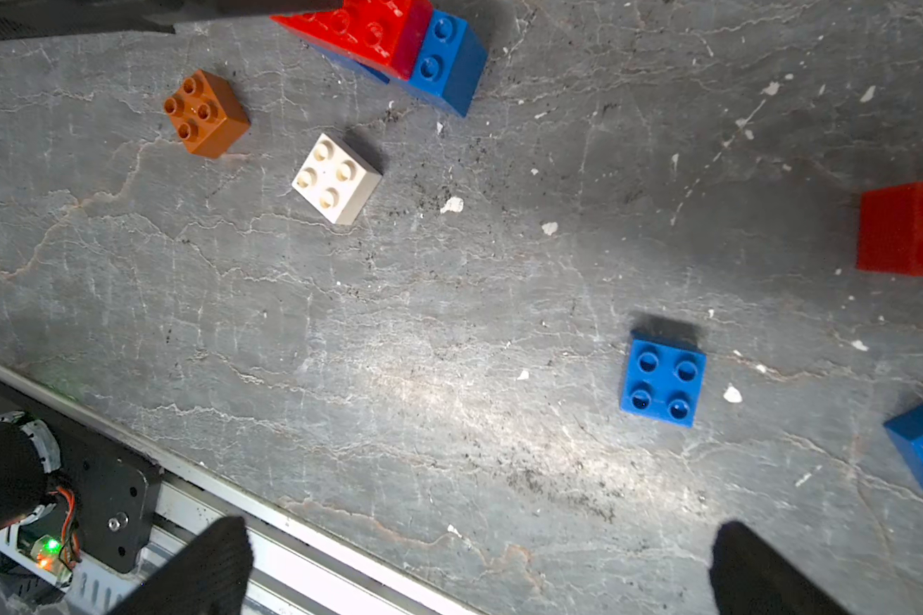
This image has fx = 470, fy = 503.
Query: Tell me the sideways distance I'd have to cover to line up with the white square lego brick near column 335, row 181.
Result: Just about 80mm left.
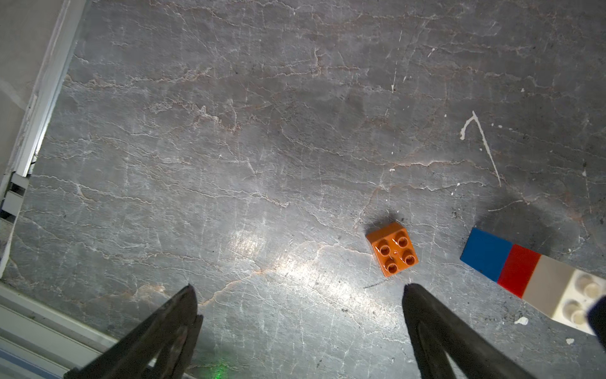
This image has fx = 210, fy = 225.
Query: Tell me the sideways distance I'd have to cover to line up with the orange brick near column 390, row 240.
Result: Just about 74mm right.
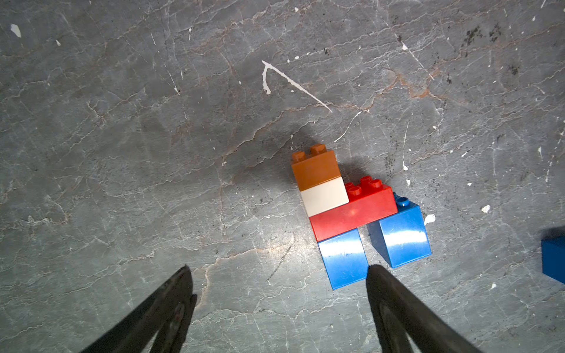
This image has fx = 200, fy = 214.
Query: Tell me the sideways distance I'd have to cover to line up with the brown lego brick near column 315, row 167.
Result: Just about 23mm right.
